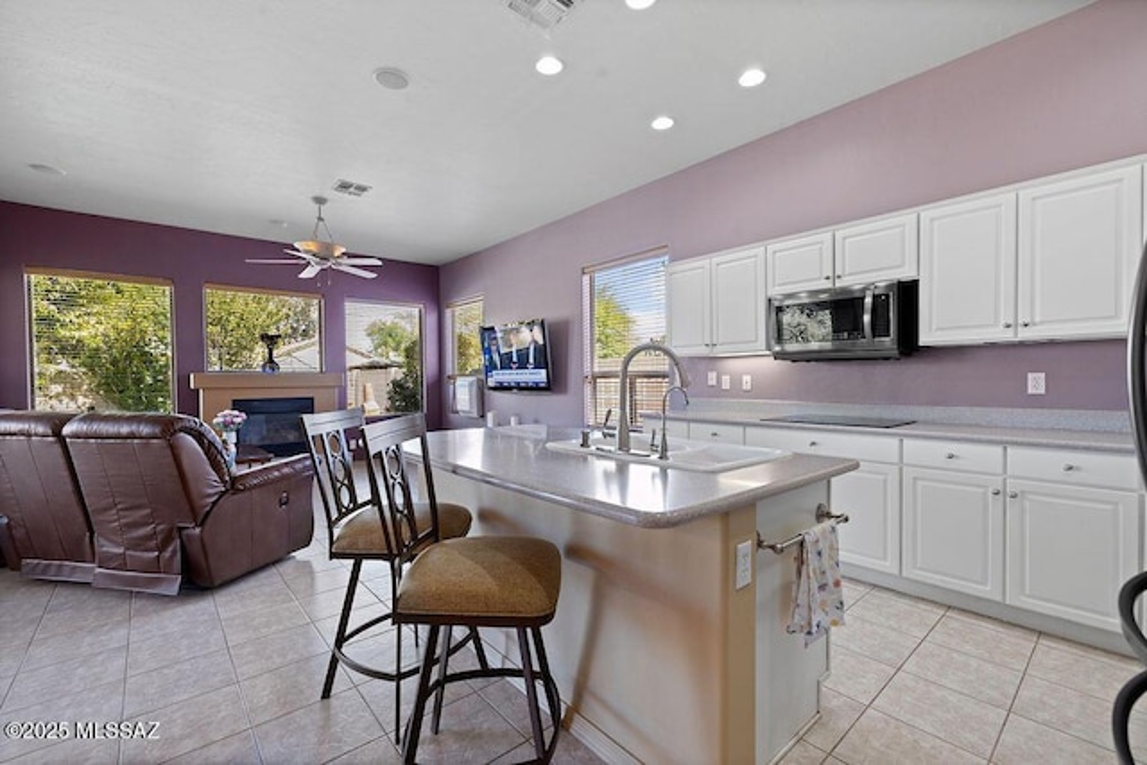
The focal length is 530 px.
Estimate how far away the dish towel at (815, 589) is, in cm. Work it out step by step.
Opposite edges: (831, 519), (812, 642)
Real span: about 38.3 cm
Span in pixels = sqrt((831 - 812)^2 + (642 - 519)^2) = 124 px
Depth = focal length * real span / span in pixels = 530 * 38.3 / 124 = 163.7 cm
